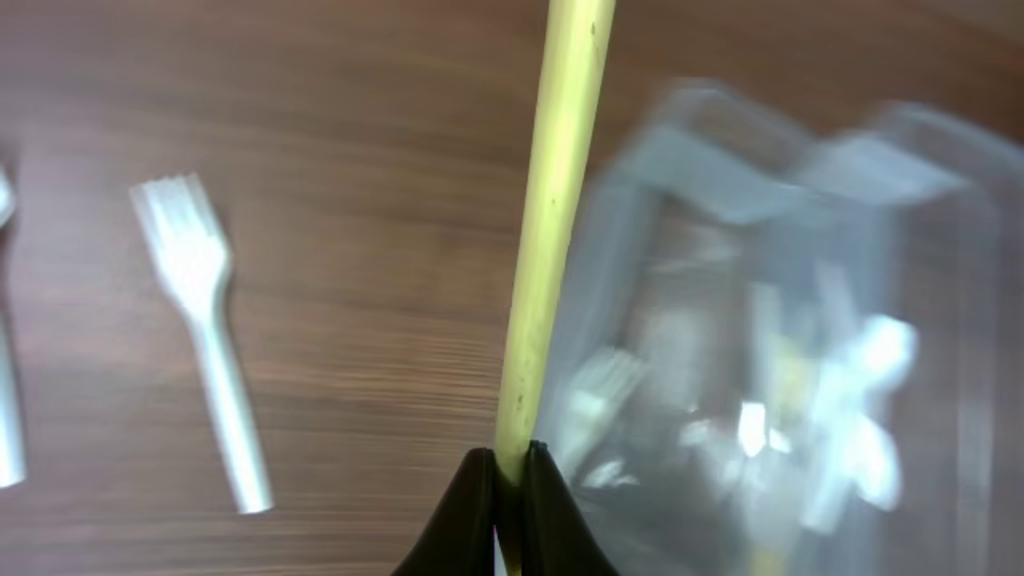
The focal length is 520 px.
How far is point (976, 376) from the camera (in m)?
0.42
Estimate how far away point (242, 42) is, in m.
0.29
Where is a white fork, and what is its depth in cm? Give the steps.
Location: (183, 232)
Edge pixels: (166, 180), (271, 504)
Span in the image = √((271 − 166)² + (504 − 180)²) = 341 px
Physical span ≈ 17.4 cm
Depth = focal length × physical span / span in the image = 520 × 17.4 / 341 = 26.5 cm
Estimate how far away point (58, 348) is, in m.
0.24
